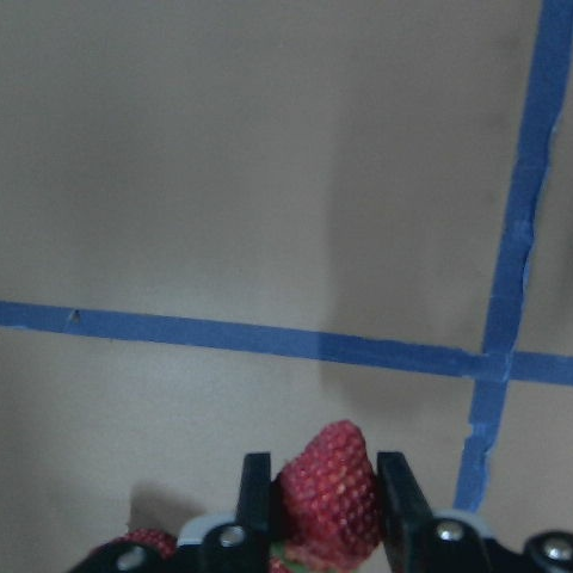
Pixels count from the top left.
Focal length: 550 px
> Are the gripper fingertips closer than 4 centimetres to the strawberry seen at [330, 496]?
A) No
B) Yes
B
